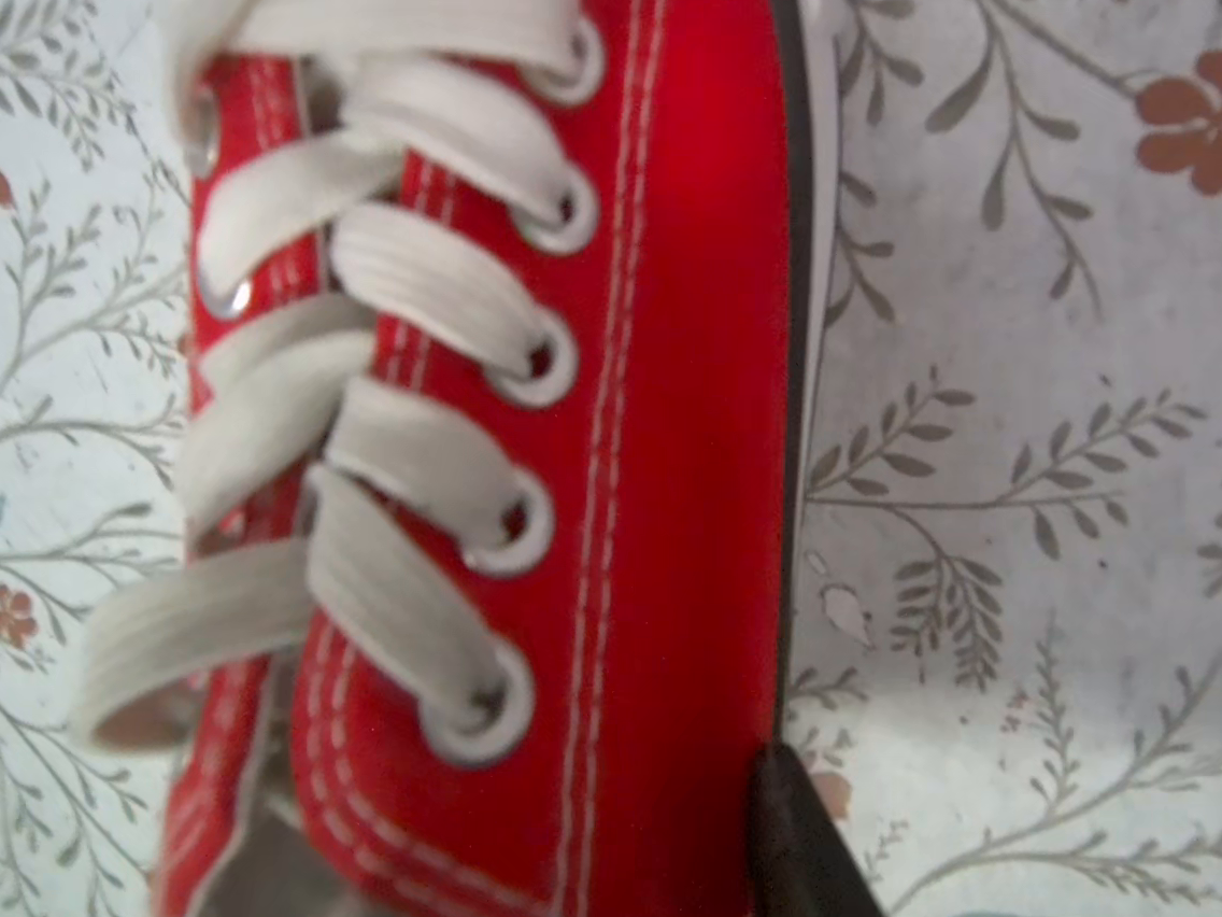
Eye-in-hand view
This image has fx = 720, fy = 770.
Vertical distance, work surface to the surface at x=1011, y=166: 0 millimeters.
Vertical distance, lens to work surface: 122 millimeters.
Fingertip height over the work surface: 36 millimeters.
